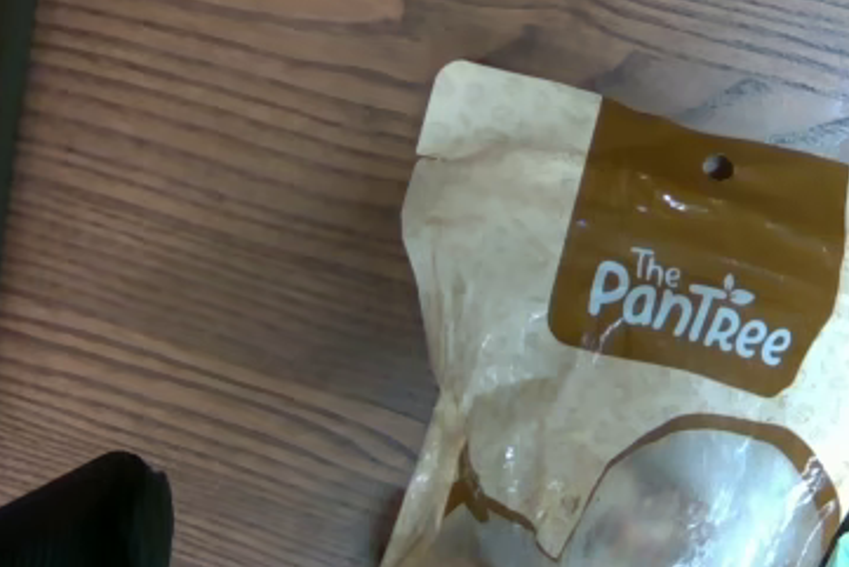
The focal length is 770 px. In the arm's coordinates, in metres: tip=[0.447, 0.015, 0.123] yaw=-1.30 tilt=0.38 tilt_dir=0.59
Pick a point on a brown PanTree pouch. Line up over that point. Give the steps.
Brown PanTree pouch: pixel (699, 290)
Going straight down, the gripper lands at: (564, 340)
Gap right in the image ~ 0.032 m
Gap up in the image ~ 0.011 m
Image right, in the arm's axes = (cos(yaw), sin(yaw)) = (cos(-1.30), sin(-1.30)) = (0.267, -0.964)
Image up, in the arm's axes = (-sin(yaw), cos(yaw)) = (0.964, 0.267)
Move = gap right * image right + gap up * image up = 0.032 * (0.267, -0.964) + 0.011 * (0.964, 0.267) = (0.019, -0.028) m
Target = tip + move = (0.447, 0.015) + (0.019, -0.028) = (0.466, -0.013) m
Length of the move = sqrt(0.019**2 + (-0.028)**2) = 0.034 m
Lined up to begin with (within 0.02 m)? 0.034 >= 0.02, so no
